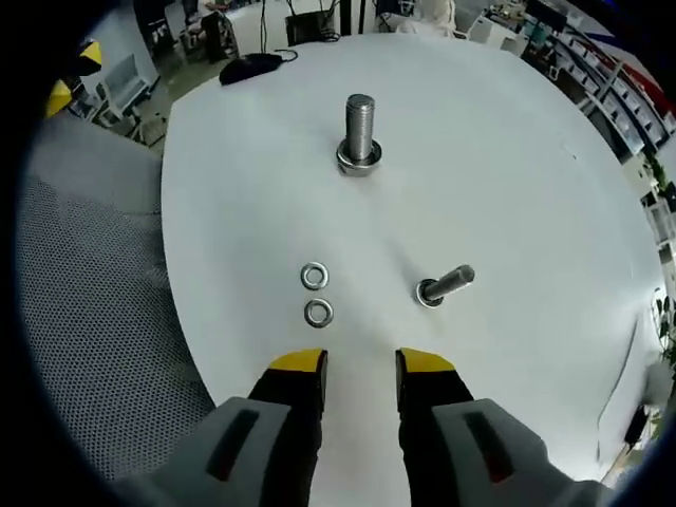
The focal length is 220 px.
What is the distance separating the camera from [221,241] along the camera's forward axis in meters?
0.16

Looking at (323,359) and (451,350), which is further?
(451,350)

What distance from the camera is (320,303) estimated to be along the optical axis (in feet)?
0.47

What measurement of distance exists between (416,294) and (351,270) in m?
0.05

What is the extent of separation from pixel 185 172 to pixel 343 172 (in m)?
0.18

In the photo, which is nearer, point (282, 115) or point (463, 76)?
point (282, 115)

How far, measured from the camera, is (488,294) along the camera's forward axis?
5.74 inches

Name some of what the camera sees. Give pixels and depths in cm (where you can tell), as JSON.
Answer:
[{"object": "grey mesh chair", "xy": [95, 317]}, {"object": "large threaded stud", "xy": [358, 133], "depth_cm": 14.0}, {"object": "round white table", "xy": [507, 160], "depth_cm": 19.3}, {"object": "black mouse", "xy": [249, 68]}, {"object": "small threaded stud", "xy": [445, 287], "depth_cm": 10.6}]

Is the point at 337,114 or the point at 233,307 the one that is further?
the point at 337,114

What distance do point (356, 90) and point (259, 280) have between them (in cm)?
24.6

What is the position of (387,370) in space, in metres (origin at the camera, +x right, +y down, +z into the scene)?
(0.023, 0.077, 0.130)

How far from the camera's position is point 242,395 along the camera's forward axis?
12.2cm

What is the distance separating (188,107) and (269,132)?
0.23m

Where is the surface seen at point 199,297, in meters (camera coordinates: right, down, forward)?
(-0.120, 0.035, 0.144)

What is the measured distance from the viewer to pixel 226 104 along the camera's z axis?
22.7 centimetres

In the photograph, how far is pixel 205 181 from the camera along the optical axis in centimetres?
18.0

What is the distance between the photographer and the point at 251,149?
191 mm

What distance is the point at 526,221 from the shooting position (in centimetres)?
16.7
